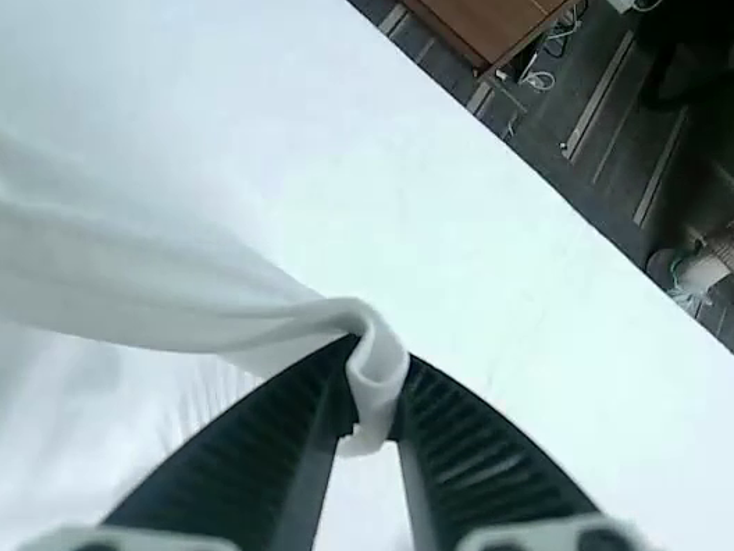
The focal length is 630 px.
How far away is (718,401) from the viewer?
0.395 meters

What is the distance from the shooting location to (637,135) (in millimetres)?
1523

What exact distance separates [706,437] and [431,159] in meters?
0.246

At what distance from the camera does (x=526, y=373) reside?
346 millimetres

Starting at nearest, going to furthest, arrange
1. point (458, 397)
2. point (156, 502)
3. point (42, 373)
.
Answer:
point (156, 502) < point (458, 397) < point (42, 373)

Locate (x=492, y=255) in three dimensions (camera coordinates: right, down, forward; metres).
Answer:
(0.072, -0.012, 0.356)

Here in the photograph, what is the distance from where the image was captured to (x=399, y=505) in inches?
11.94

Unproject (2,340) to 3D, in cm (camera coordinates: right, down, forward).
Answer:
(-14.3, 2.5, 25.8)

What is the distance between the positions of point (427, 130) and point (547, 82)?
1.216 meters

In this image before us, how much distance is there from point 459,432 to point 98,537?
0.179 feet

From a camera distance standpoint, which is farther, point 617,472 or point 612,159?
point 612,159

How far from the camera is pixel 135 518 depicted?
0.084 metres

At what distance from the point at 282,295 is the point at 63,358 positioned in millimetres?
94

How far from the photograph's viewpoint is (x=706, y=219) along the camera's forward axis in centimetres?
154.3

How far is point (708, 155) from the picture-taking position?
1.607m

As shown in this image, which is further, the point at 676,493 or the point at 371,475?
the point at 676,493

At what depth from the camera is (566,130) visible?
56.46 inches

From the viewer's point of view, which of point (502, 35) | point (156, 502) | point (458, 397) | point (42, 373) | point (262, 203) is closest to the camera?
point (156, 502)

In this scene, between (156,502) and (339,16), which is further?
(339,16)

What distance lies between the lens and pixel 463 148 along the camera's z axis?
365 millimetres

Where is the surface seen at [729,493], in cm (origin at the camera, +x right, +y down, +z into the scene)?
(22.6, 13.6, 38.2)

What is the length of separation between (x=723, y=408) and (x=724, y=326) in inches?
48.43

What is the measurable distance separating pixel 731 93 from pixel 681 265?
2.242ft
